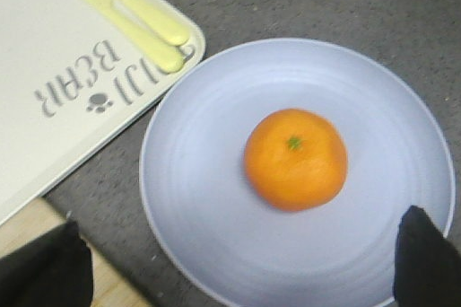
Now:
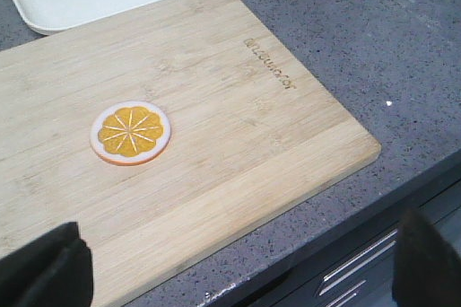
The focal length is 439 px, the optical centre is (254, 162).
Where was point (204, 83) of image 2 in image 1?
out of view
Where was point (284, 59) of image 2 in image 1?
out of view
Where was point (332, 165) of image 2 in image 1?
out of view
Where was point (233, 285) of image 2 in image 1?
out of view
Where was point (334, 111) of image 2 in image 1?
out of view
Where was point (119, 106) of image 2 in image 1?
out of view
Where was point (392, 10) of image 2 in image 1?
hidden
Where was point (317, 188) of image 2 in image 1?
out of view
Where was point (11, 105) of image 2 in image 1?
out of view
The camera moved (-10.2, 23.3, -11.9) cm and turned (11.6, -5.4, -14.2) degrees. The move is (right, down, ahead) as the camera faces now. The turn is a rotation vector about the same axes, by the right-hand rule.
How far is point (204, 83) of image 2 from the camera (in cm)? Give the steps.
Match in image 1: out of view, so can't triangulate
Estimated depth ≈ 36.5 cm
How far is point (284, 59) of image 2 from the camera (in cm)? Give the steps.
Match in image 1: out of view, so can't triangulate
Estimated depth ≈ 38.5 cm
